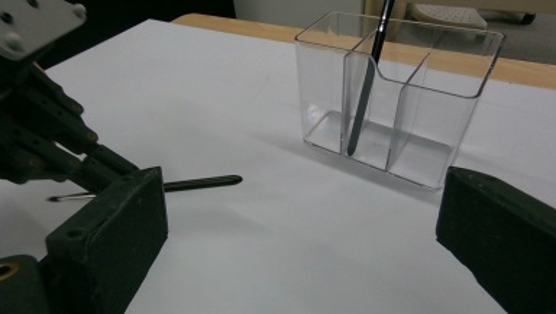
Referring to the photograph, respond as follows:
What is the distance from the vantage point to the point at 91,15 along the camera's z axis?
1.080m

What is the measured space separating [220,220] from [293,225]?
57 mm

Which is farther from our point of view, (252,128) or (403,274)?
(252,128)

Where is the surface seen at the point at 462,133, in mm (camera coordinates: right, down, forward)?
(119, -15, 204)

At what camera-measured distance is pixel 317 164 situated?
0.919 ft

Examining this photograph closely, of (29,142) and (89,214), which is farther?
(29,142)

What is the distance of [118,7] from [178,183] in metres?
1.162

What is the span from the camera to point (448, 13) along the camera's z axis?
1637 millimetres

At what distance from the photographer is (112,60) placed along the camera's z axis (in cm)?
49.2

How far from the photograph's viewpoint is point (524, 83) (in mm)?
362

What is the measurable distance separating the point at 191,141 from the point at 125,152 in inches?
2.73

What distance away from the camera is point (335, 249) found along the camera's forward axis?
21.8 cm

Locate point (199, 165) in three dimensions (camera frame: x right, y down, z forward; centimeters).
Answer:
(-7.4, 0.8, 29.4)

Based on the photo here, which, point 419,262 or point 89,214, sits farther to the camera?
point 419,262

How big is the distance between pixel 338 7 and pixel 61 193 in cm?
144.1

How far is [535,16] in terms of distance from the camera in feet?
5.597

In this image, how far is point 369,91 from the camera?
222 millimetres
